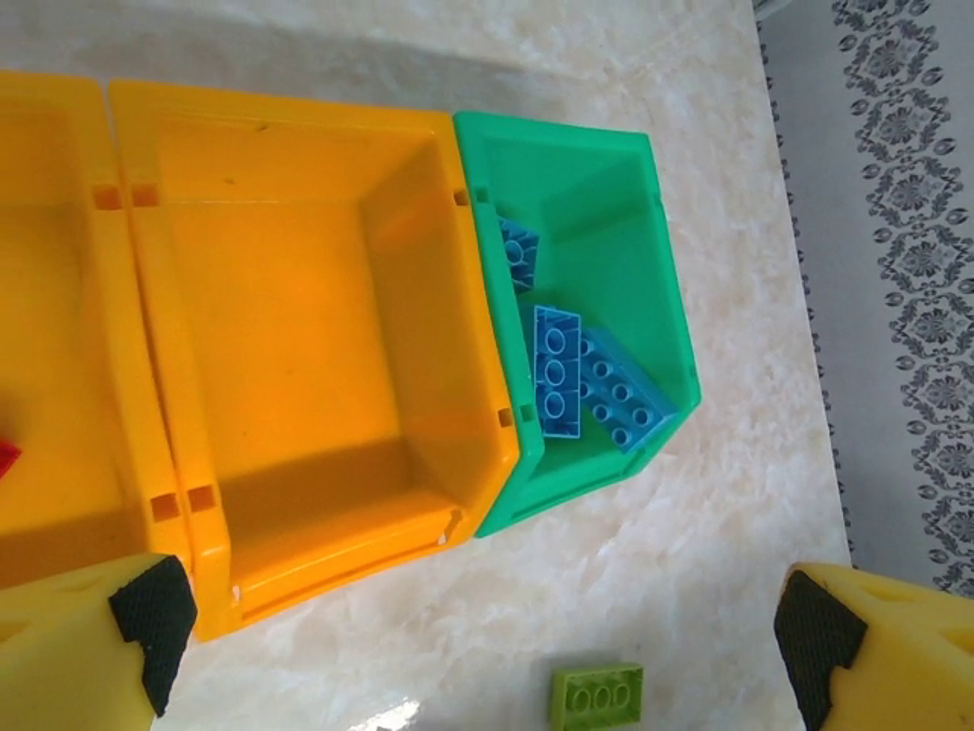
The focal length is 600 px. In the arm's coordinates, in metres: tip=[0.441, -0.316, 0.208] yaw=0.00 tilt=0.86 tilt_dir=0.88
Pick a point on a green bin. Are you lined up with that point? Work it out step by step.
Green bin: pixel (609, 198)
Where the gripper would land, going straight down: (207, 516)
Gap right in the image ~ 0.175 m
Gap up in the image ~ 0.163 m
Image right, in the arm's axes = (cos(yaw), sin(yaw)) = (cos(0.00), sin(0.00)) = (1.000, 0.000)
Image up, in the arm's axes = (-sin(yaw), cos(yaw)) = (0.000, 1.000)
Move = gap right * image right + gap up * image up = 0.175 * (1.000, 0.000) + 0.163 * (0.000, 1.000) = (0.175, 0.163) m
New position = tip + move = (0.441, -0.316) + (0.175, 0.163) = (0.616, -0.153) m
Length of the move = sqrt(0.175**2 + 0.163**2) = 0.239 m
Lined up (within 0.02 m)? 0.239 >= 0.02, so no
